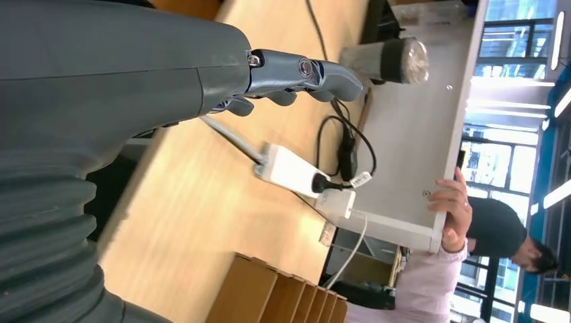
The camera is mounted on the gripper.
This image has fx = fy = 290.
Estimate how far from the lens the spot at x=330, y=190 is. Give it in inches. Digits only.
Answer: 21.8
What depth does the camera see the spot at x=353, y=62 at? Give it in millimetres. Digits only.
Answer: 607
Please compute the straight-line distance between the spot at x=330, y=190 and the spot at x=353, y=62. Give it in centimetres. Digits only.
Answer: 27.4
